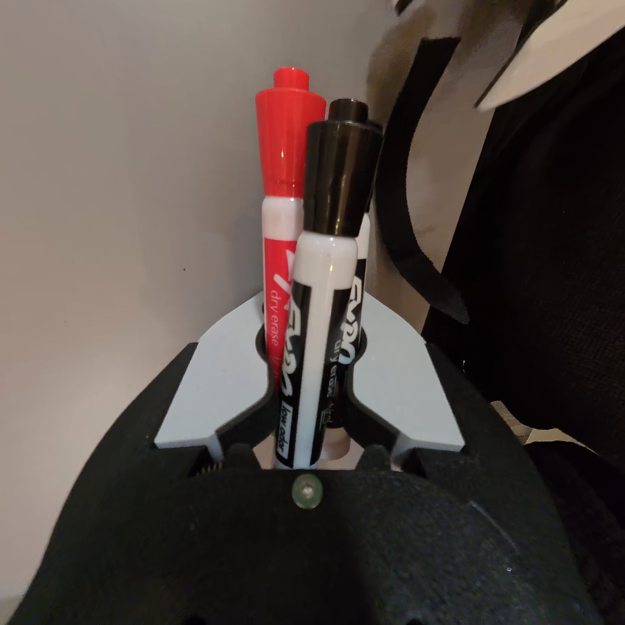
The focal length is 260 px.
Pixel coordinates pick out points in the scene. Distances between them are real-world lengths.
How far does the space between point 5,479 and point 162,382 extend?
134mm

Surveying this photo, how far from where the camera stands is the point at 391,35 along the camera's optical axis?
0.13m

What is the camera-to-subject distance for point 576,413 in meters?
0.20

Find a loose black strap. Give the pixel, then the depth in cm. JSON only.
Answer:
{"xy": [402, 210], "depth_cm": 15.5}

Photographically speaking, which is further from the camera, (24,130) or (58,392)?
(58,392)

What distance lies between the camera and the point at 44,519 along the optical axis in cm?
14.4

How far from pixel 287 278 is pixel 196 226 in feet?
0.23

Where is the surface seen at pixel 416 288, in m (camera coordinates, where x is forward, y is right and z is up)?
(0.162, 0.064, 0.015)

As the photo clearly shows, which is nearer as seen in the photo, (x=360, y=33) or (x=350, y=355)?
(x=350, y=355)

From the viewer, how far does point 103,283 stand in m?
0.12

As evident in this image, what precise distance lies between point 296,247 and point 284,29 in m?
0.11

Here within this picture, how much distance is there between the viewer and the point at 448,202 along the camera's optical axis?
0.17m

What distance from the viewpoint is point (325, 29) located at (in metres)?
0.12

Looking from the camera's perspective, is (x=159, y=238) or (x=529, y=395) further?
(x=529, y=395)

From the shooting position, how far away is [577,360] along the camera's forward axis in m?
0.19

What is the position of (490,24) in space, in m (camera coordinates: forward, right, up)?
(0.143, 0.097, 0.157)

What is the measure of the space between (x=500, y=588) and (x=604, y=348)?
0.23 m

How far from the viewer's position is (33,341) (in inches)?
4.53
